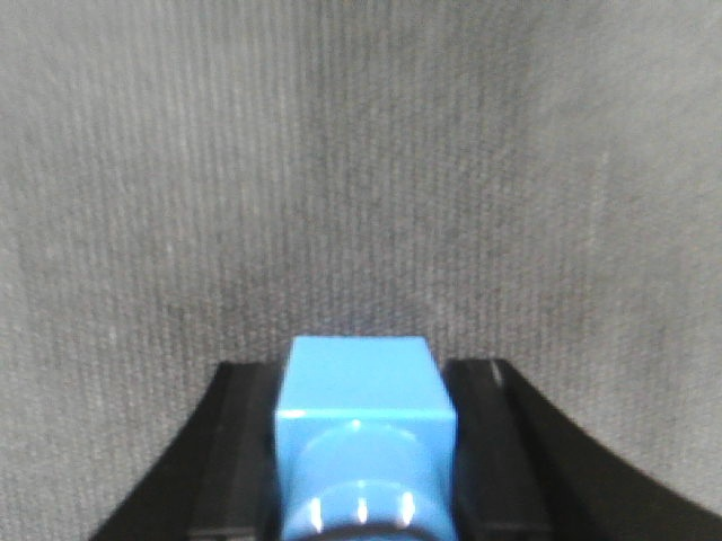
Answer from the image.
I'd like the distance from the camera to the bright blue block seen at 361,433. Reply in plain English.
I'd estimate 0.086 meters.
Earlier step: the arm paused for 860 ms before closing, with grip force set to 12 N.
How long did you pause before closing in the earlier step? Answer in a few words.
860 ms
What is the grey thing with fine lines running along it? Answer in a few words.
a flat, finely ribbed surface
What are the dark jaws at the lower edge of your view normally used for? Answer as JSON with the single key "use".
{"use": "gripping and holding objects"}
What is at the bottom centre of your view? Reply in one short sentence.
It is a light blue, block-like object with a flat top and a shiny, rounded front.
Tell me if the point seen at 361,169 is nearer to the camera than 0.3 meters.
yes
